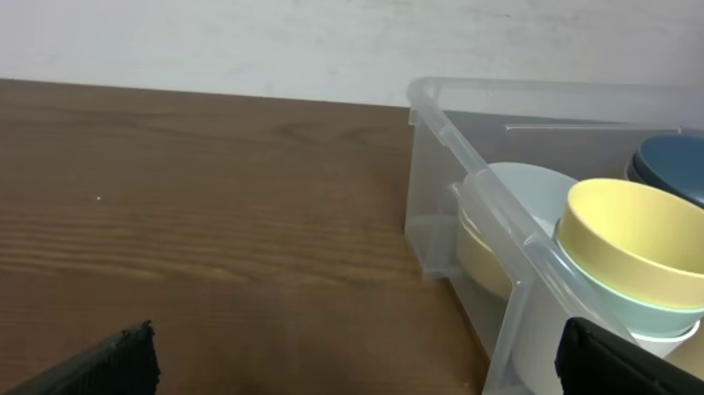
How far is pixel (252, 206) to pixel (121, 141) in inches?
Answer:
roughly 7.5 in
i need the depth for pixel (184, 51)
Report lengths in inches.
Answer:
Maybe 21.9 in.
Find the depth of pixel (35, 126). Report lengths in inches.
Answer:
I'd estimate 18.6 in.
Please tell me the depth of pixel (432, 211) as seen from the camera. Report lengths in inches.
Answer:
12.4 in, roughly.
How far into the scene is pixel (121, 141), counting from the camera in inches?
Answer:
Roughly 18.2 in from the viewpoint.
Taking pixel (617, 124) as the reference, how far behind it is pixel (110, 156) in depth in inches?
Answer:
My estimate is 2.3 in.
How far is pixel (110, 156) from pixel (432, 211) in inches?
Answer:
Best guess: 13.5 in.
